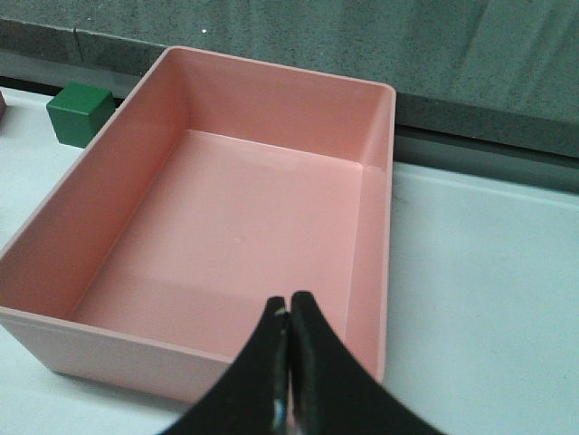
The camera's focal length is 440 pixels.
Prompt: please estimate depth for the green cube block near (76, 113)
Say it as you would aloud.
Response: four hundred sixty-five millimetres

